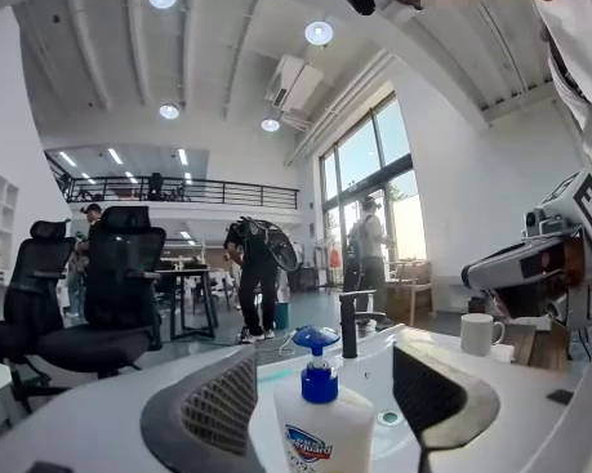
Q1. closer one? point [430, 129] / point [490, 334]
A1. point [490, 334]

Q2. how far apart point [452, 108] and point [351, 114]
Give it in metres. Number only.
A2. 2.74

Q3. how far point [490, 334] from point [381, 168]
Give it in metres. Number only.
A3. 4.37

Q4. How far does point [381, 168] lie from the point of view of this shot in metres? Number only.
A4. 4.02

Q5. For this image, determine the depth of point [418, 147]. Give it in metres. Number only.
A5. 2.79

